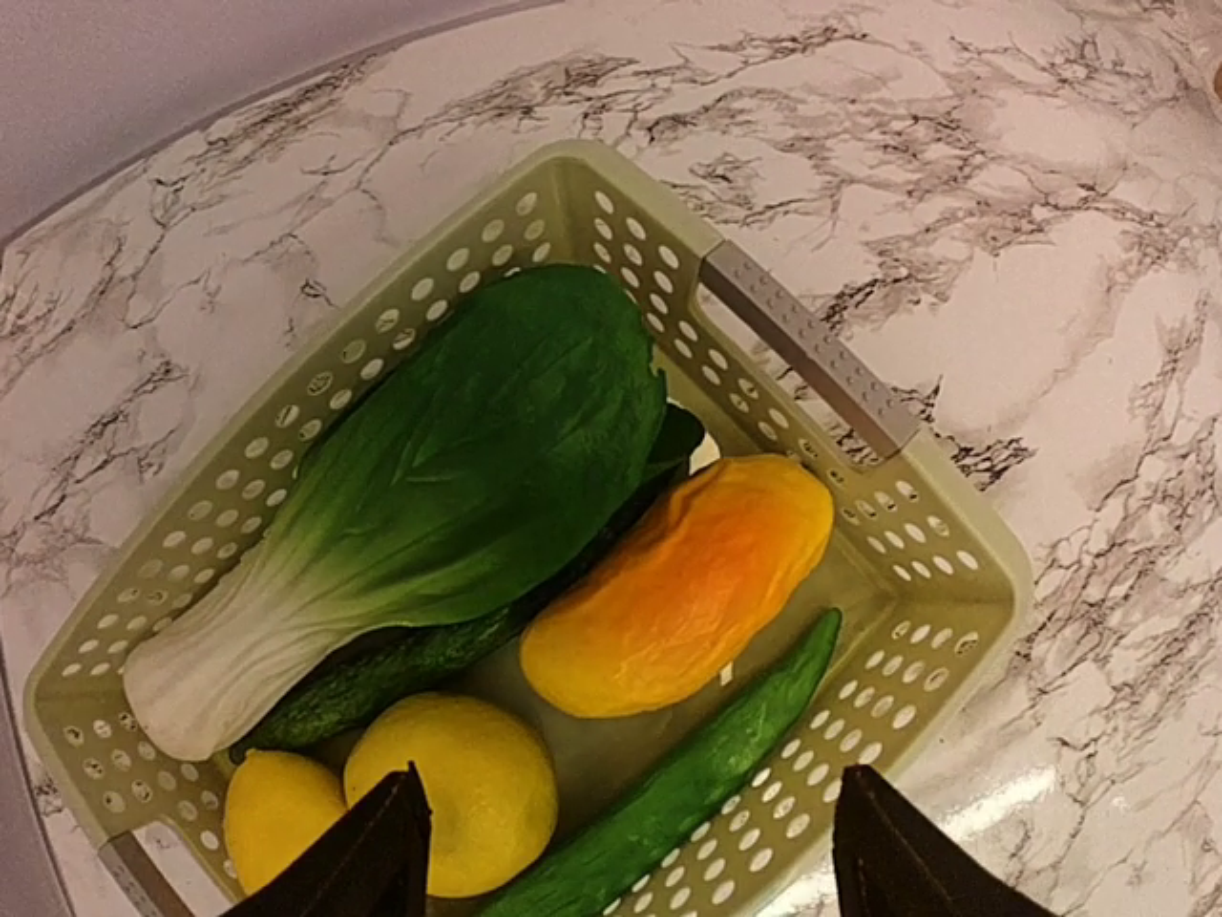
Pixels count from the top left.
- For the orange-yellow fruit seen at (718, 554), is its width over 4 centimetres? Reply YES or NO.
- YES.
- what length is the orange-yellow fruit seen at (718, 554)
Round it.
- 11 centimetres.
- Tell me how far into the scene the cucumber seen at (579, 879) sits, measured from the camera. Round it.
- 20 centimetres.
